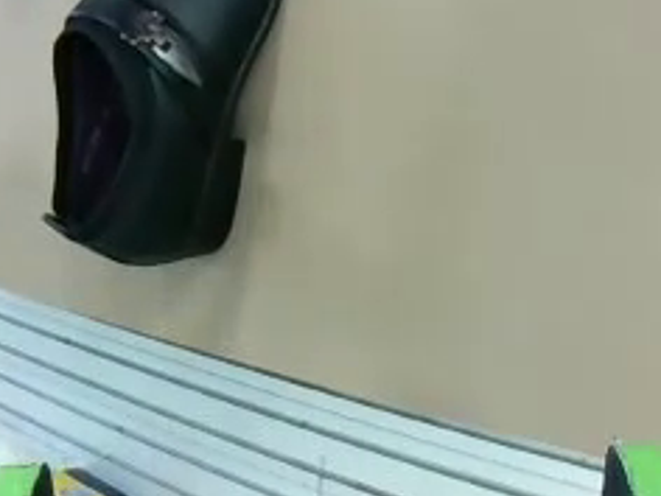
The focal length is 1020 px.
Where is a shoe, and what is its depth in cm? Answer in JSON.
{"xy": [155, 54], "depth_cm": 52.6}
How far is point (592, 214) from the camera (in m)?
0.43
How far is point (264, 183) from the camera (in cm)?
56.7
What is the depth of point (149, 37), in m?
0.53
